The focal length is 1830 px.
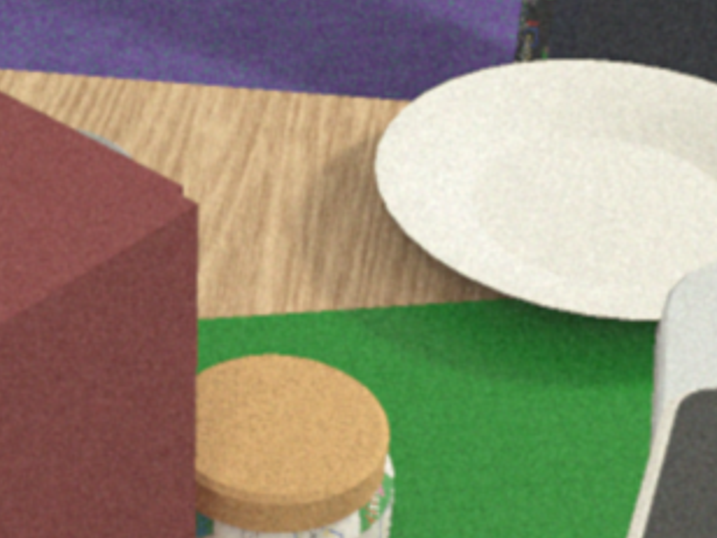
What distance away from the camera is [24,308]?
0.38 meters

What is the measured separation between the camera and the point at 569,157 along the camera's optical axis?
34.30 inches

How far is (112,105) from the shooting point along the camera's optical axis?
895 mm

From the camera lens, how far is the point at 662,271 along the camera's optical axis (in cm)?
80.2

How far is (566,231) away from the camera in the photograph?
2.696ft

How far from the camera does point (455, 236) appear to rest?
80.0 cm

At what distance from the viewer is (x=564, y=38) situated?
1819mm

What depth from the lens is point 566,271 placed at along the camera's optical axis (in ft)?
2.62

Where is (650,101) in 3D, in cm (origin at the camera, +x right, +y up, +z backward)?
(13.7, 7.9, -89.7)

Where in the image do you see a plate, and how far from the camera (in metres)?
(604, 182), 0.855 metres
